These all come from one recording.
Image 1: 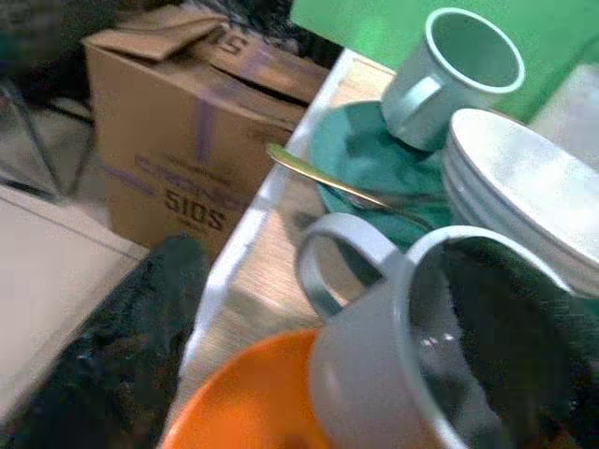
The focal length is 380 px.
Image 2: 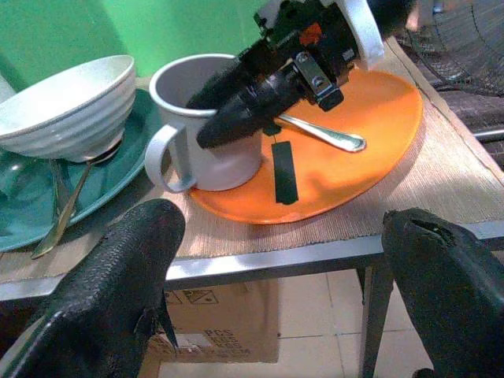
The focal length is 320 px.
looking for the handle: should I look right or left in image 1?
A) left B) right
B
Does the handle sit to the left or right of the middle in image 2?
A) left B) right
A
